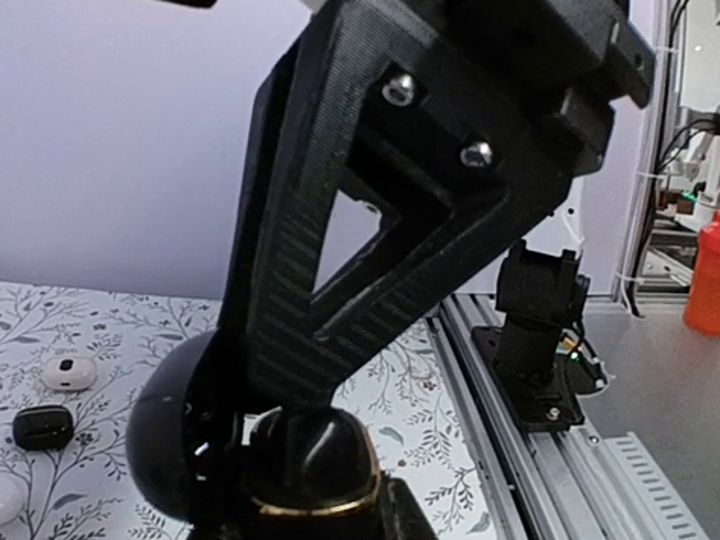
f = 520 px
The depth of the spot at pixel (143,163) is 0.642 metres.
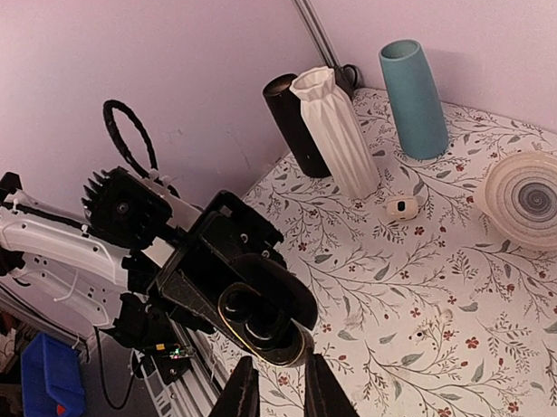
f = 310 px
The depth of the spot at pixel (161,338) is 0.526 metres.
